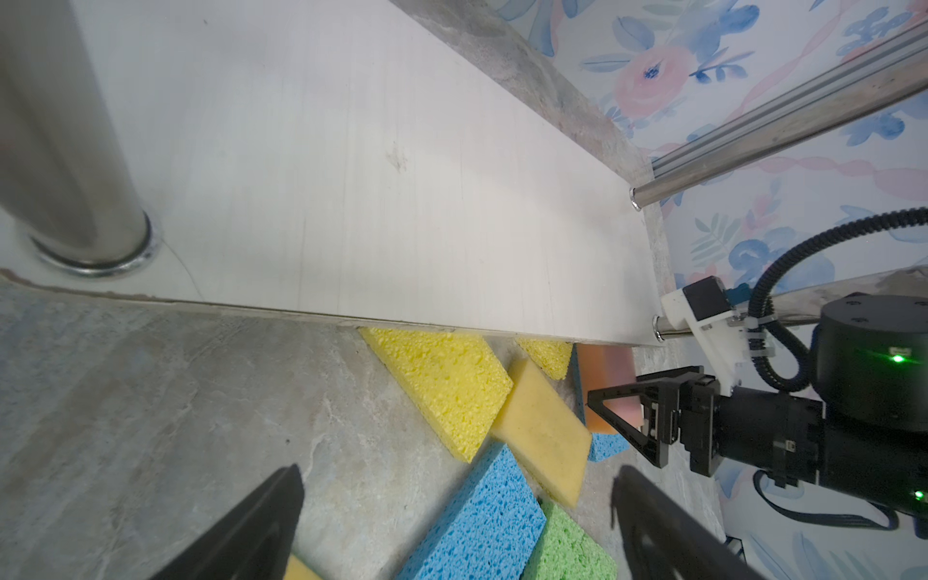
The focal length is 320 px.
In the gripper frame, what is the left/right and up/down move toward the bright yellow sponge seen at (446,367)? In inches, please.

left 0.3 in, down 2.6 in

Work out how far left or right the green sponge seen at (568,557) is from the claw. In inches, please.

right 3.8 in

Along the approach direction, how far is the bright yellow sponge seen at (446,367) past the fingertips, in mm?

130 mm

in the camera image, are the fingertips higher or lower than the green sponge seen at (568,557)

higher

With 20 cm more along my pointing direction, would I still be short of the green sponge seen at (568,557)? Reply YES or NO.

NO

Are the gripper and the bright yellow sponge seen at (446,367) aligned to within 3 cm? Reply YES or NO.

NO

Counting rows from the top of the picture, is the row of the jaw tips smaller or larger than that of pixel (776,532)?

smaller

